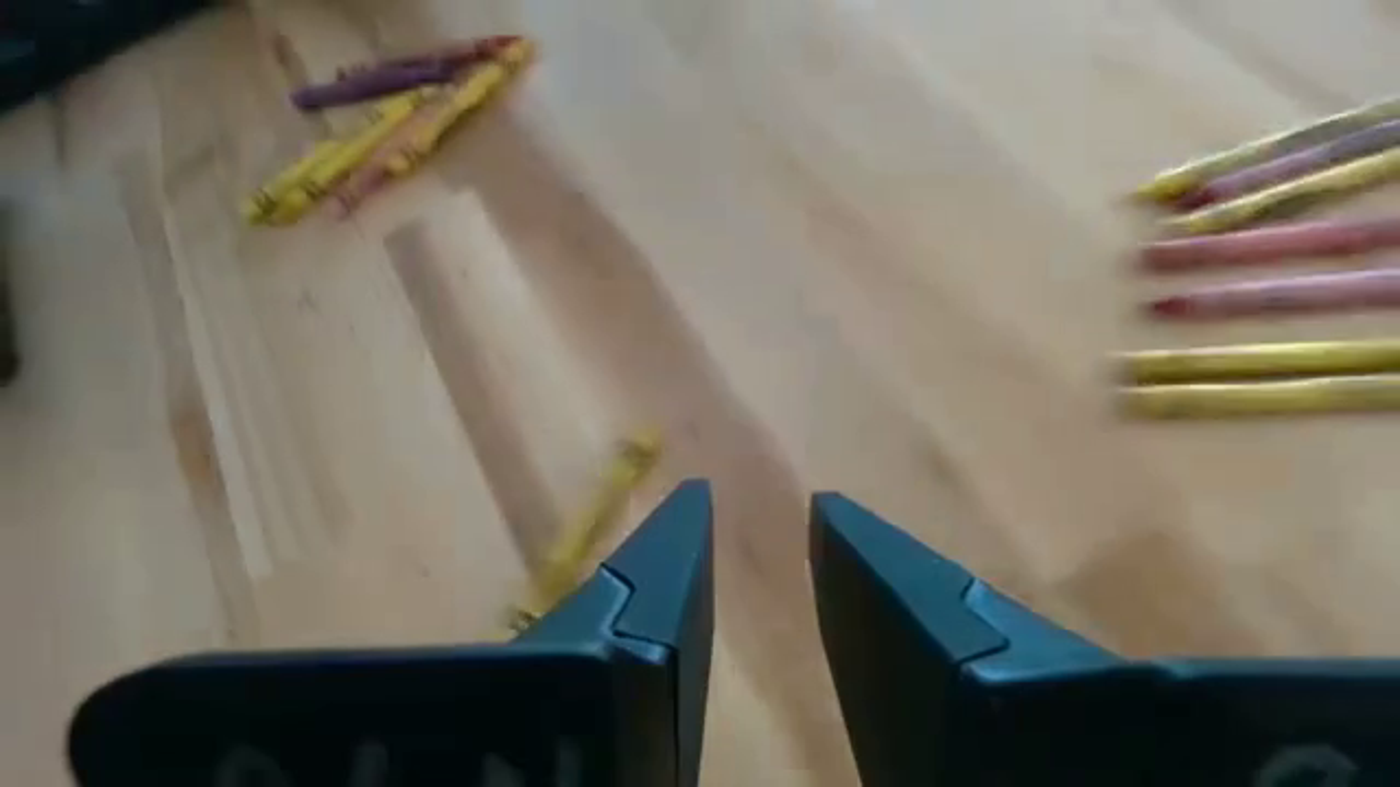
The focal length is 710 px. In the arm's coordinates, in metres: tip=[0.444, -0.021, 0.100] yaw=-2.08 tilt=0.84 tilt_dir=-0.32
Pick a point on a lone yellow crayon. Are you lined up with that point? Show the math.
Lone yellow crayon: at (585, 527)
Where the gripper would land, going straight down: (826, 622)
Error right in the image ~ -0.074 m
Error up in the image ~ 0.030 m
Image right, in the arm's axes = (cos(yaw), sin(yaw)) = (cos(-2.08), sin(-2.08)) = (-0.487, -0.873)
Image up, in the arm's axes = (-sin(yaw), cos(yaw)) = (0.873, -0.487)
Move = error right * image right + error up * image up = -0.074 * (-0.487, -0.873) + 0.030 * (0.873, -0.487) = (0.062, 0.050) m
Goal = tip + move = (0.444, -0.021) + (0.062, 0.050) = (0.506, 0.029) m
Distance to move = sqrt(0.062**2 + 0.050**2) = 0.080 m
Lined up (within 0.02 m)? 0.080 >= 0.02, so no
